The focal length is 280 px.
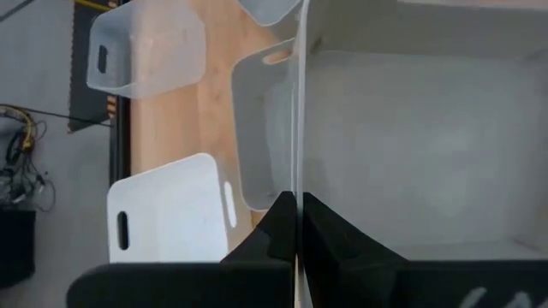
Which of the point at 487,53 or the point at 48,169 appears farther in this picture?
the point at 48,169

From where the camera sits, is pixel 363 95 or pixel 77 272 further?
pixel 77 272

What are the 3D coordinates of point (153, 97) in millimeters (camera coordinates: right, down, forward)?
(-229, -111, 516)

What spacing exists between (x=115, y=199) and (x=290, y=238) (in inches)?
16.30

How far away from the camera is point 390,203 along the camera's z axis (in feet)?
0.610

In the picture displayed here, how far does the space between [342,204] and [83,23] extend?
2.579m

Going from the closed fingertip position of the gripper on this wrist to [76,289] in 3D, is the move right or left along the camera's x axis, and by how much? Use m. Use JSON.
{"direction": "left", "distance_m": 0.035}

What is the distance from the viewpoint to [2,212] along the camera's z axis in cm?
183.6

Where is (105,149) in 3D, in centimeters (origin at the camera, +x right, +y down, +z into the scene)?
(-112.0, -5.1, 181.0)

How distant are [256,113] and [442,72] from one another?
0.254m

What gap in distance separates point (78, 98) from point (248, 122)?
209.4 centimetres

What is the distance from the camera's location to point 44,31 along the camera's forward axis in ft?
7.347

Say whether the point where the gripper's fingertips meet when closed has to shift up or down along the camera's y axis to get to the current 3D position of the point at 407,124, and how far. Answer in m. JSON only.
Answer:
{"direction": "up", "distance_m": 0.041}

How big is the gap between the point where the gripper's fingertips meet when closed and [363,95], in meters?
0.104

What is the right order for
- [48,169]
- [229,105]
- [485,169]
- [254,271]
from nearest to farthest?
[254,271] → [485,169] → [229,105] → [48,169]

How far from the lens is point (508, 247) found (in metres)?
0.190

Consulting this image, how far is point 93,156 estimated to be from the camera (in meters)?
1.845

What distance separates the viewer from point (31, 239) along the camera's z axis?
6.404 feet

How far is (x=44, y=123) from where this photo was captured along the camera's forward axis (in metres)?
2.129

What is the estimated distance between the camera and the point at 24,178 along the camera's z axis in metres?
2.079

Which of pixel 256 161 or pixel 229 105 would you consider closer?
pixel 256 161

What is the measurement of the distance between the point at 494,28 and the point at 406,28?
2.00 inches

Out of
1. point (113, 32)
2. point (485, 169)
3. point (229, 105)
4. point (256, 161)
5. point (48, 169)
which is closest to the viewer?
point (485, 169)

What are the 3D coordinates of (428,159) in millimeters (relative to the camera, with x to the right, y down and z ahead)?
(104, 2, 188)

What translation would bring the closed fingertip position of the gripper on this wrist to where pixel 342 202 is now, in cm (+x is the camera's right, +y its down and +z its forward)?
(3.4, 1.1, 7.2)

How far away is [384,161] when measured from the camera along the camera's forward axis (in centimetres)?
18.5

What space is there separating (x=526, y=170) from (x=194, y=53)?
0.442 m
